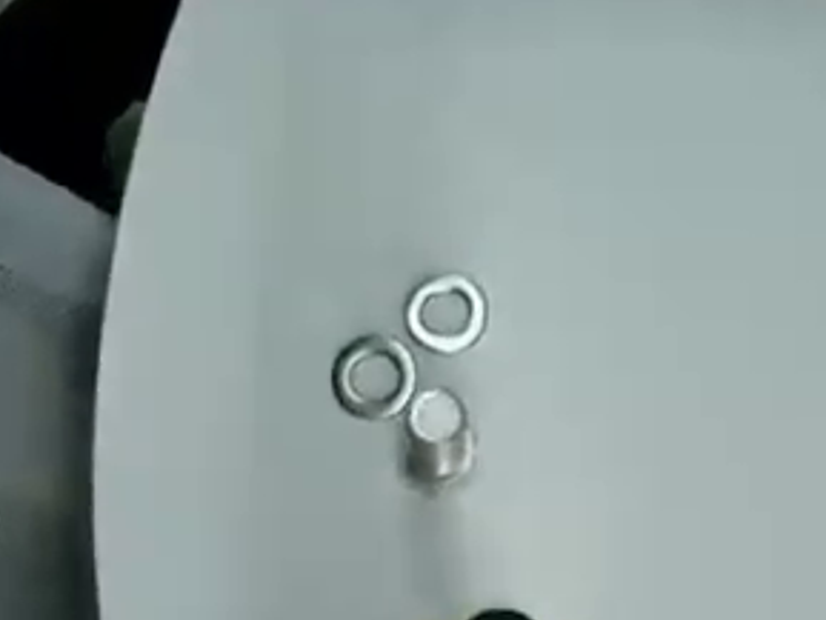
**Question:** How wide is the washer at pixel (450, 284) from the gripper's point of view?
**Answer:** 1.4 inches

